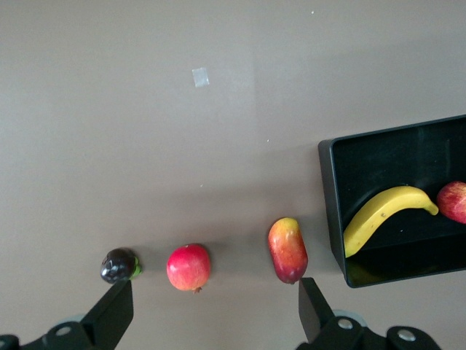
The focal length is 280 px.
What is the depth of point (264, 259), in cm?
54.5
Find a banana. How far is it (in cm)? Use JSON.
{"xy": [394, 200], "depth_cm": 48.1}
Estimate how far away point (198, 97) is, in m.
0.492
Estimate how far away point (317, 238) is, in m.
0.538
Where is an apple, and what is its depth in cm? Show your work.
Position in the image: (452, 195)
Opposite edges: (451, 182), (451, 219)
Apparent span = 219 - 182 = 37 px
Real span ≈ 6.4 cm
Distance from the camera = focal length × real span / apparent span = 280 × 6.4 / 37 = 48.4 cm
